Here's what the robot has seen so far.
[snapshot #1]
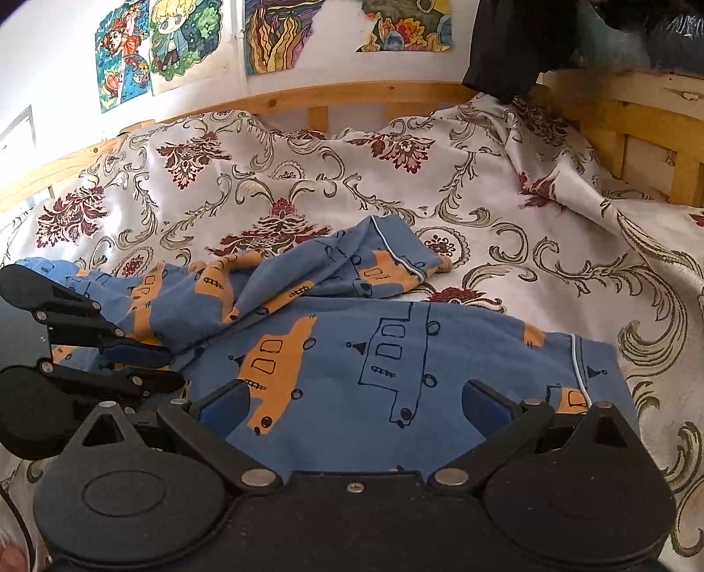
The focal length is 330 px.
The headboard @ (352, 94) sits 66.2 cm from the camera.
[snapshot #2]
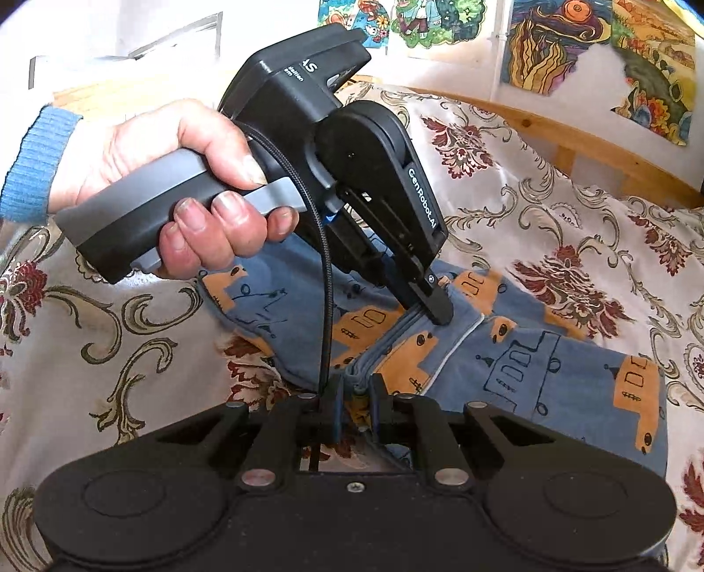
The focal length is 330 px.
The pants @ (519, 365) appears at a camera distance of 20.8 cm.
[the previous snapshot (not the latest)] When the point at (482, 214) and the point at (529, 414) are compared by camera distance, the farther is the point at (482, 214).
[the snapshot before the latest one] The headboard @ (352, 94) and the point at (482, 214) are 51.2 cm apart.
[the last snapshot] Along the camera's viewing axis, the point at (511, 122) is 61.3 cm out.
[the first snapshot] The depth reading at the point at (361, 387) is 19.1 cm.
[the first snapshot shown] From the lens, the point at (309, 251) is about 27.4 cm away.
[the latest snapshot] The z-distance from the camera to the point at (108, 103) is 28.1 cm.
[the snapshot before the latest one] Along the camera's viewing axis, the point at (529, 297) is 23.3 cm out.
